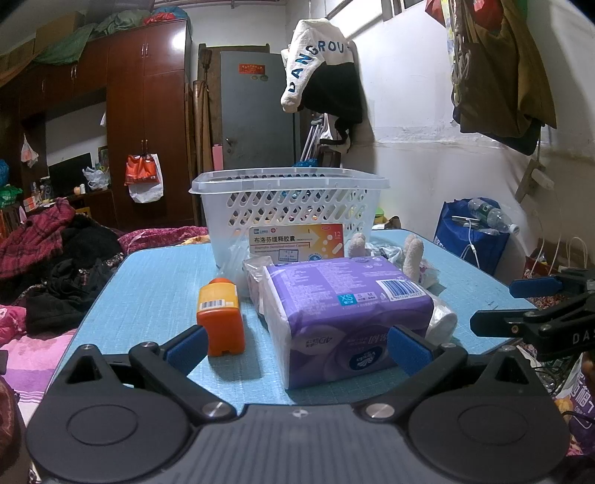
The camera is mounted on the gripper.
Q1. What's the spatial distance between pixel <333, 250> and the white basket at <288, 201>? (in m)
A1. About 0.087 m apart.

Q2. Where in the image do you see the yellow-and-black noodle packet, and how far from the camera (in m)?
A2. The camera can't see the yellow-and-black noodle packet from here.

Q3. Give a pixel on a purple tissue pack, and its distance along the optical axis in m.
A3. <344, 317>, 0.181 m

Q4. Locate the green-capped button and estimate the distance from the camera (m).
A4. I can't answer that: there isn't a green-capped button in the photo.

